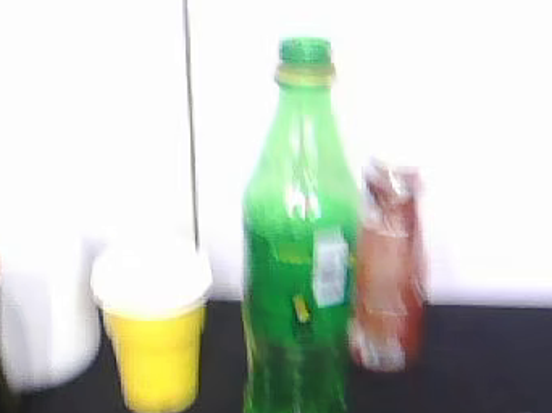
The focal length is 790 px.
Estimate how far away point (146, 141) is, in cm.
58.9
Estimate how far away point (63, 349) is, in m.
0.48
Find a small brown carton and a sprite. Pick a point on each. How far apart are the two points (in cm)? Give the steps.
Small brown carton: pixel (386, 292), depth: about 48.5 cm
Sprite: pixel (297, 283), depth: about 37.1 cm
Offset across the image: about 5.3 cm
Depth offset = 48.5 - 37.1 = 11.4 cm
Distance = sqrt(offset across the image^2 + depth offset^2) = sqrt(5.3^2 + 11.4^2) = 12.6 cm
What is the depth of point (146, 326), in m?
0.44
